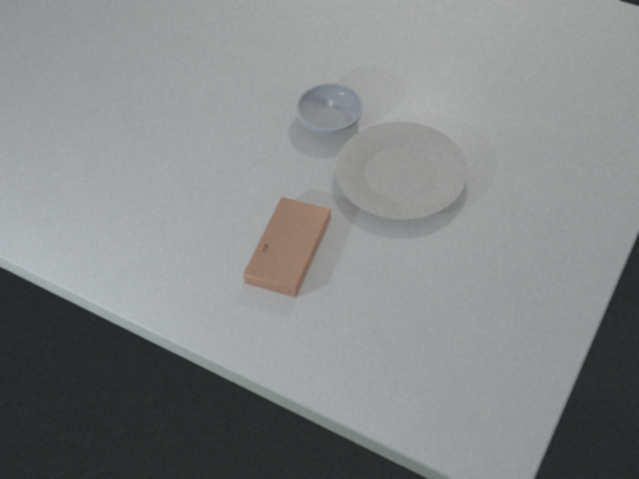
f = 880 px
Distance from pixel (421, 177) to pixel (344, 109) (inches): 6.3
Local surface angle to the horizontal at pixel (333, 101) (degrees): 33
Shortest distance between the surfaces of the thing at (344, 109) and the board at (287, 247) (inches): 4.7
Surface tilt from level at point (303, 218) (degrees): 0
